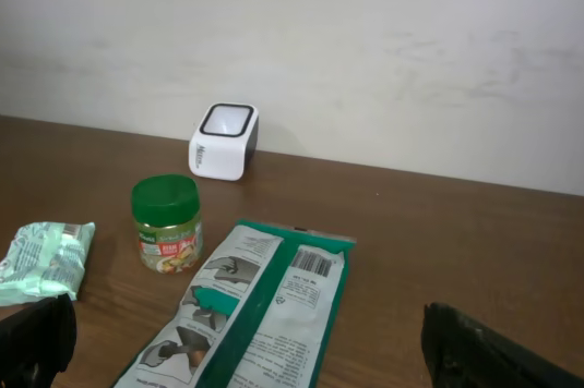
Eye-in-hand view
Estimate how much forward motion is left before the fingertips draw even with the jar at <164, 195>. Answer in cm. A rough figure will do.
That'd be 23 cm.

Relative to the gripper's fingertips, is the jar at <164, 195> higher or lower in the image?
In the image, the jar at <164, 195> appears higher than the gripper's fingertips.

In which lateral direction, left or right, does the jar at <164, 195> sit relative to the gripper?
For the jar at <164, 195>, it's left.

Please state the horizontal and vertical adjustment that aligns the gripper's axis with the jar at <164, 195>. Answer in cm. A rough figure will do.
You'd move 7 cm left and 7 cm down.

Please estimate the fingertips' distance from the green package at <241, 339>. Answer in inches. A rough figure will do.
Approximately 8 in.

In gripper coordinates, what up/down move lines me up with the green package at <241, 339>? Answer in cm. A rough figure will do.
Go 15 cm down.

